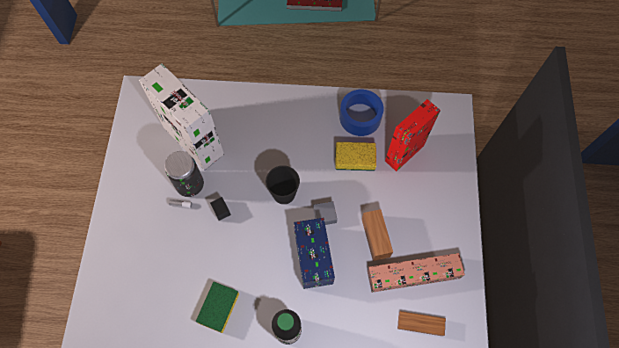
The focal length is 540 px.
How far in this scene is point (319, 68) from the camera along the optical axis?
88.06 inches

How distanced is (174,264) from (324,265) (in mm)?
332

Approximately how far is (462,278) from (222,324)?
516 millimetres

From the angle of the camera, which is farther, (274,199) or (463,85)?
(463,85)

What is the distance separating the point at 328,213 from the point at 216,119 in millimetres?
364

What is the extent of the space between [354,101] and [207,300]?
57.7 centimetres

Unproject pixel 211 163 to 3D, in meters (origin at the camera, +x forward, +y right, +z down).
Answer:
(1.259, -0.229, -0.024)

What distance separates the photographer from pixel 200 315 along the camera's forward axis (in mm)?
1106

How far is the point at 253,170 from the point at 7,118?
140.7cm

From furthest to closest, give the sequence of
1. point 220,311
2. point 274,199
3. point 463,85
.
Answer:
point 463,85
point 274,199
point 220,311

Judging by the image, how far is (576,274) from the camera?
101.9cm

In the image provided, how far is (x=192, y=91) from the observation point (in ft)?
4.397

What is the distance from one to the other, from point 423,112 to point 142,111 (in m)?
0.674

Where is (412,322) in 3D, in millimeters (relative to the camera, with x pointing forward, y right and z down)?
(1110, 211, 304)

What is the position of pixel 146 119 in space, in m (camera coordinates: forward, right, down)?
(1.310, -0.398, -0.134)

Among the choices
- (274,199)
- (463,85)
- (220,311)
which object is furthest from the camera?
(463,85)

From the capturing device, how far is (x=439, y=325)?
3.636ft

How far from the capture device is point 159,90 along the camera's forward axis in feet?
3.588

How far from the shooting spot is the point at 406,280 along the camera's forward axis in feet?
3.684

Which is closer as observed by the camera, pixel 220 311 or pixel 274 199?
pixel 220 311

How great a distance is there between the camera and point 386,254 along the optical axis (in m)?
1.147

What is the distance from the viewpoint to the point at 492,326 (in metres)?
1.467
